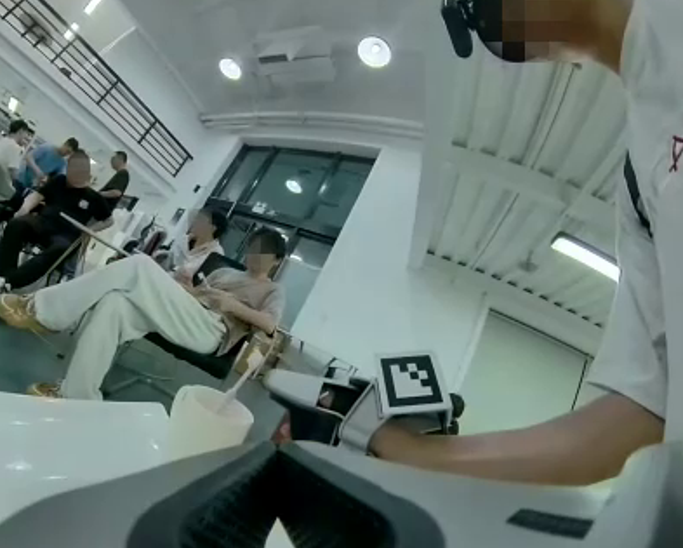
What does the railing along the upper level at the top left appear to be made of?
Dark painted metal
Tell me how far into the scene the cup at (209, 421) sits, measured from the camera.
approximately 217 millimeters
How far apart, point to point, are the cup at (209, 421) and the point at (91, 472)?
approximately 125 millimeters
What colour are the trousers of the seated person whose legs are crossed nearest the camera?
The trousers are a pale, off-white colour.
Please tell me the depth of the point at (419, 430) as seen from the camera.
approximately 212 millimeters
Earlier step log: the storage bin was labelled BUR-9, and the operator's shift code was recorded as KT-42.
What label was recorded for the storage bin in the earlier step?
The storage bin was labelled BUR-9.
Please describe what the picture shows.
The picture shows a tilted view of a bright indoor space, with a pale cup holding a slender stick-like object in front, a person's arm beside a device bearing a black-and-white square marker, and several people seated or standing in the background.
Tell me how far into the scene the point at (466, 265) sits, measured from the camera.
approximately 3615 millimeters
